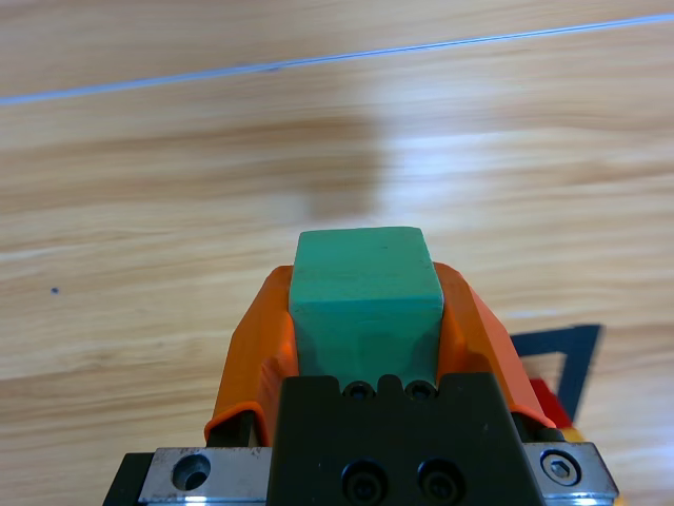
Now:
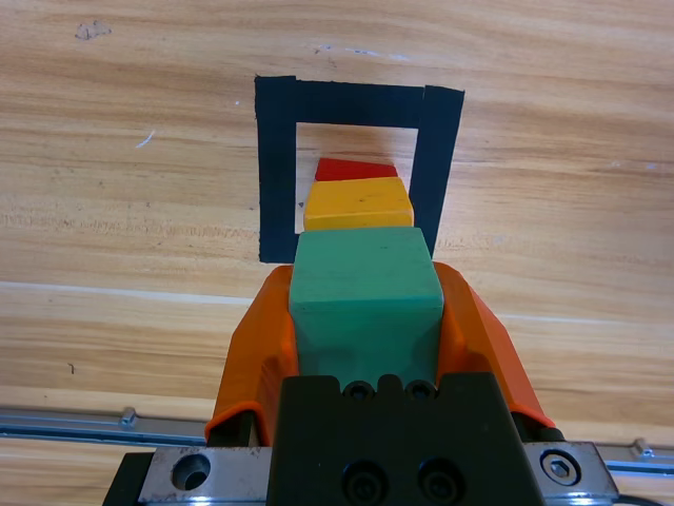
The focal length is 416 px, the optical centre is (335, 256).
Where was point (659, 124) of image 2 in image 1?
out of view
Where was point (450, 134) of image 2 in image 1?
[590, 351]
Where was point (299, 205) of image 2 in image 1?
hidden
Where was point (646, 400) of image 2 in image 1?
out of view
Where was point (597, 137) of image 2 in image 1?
out of view
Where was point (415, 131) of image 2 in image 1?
[560, 354]
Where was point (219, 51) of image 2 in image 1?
hidden
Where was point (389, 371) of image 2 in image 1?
moved
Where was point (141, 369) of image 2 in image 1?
out of view
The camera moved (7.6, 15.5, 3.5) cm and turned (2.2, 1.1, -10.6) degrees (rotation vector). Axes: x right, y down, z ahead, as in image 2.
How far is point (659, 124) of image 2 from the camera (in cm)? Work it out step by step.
Same point in image 1: out of view, so can't triangulate
Estimated depth ≈ 20.7 cm
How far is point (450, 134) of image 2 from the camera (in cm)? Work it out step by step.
Same point in image 1: (590, 351)
Lens distortion: small
Without the rotation = (590, 351) rotated by (-2.2, -1.1, 10.6) degrees = (559, 412)
Disparity in y = 412 − 134 = 278 px
Pixels from centre = 412 − 256 = 156 px
Depth = (focal length × move down − pixels from centre × move ahead) / disparity = (416 × 15.5 − 156 × 3.5) / 278 = (6448 − 546) / 278 = 5902 / 278 = 21.2 cm
